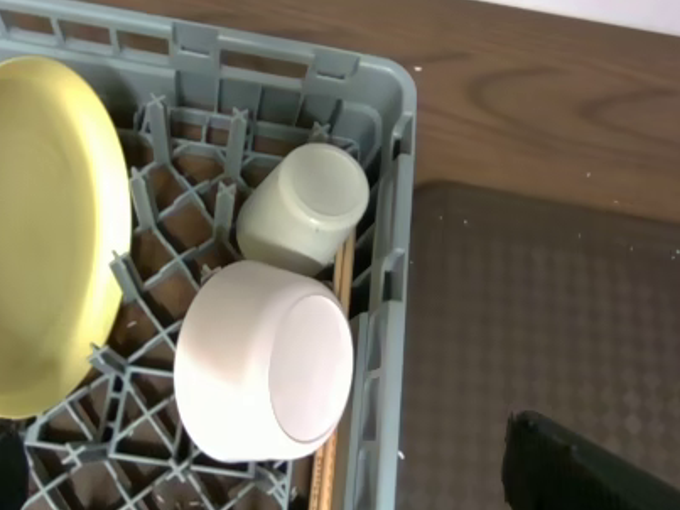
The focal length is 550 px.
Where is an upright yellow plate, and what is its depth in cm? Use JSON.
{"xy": [12, 235], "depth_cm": 29.2}
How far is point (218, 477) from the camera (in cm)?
35.8
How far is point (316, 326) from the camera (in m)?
0.30
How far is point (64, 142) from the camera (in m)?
0.33
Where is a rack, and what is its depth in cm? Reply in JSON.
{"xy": [392, 132], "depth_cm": 36.3}
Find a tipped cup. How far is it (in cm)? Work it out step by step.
Pixel: (264, 360)
Edge pixels: (264, 264), (264, 460)
Size in the image = 460 - 264 = 196 px
True size ≈ 10.6 cm
Depth = focal length · true size / size in the image = 550 · 10.6 / 196 = 29.7 cm
